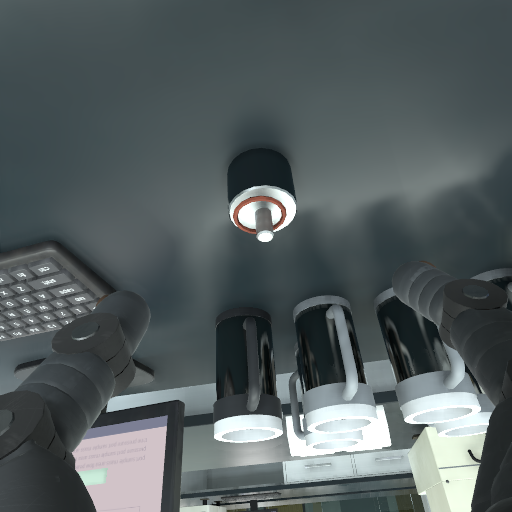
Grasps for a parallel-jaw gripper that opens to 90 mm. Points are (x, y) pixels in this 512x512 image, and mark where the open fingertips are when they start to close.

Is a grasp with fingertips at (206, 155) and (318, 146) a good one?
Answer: No

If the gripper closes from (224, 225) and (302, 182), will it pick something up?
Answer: Yes

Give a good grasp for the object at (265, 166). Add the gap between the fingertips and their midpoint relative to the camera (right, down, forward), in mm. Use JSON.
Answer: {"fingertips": [[215, 210], [310, 200]], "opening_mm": 75, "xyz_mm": [5, -39, 292]}

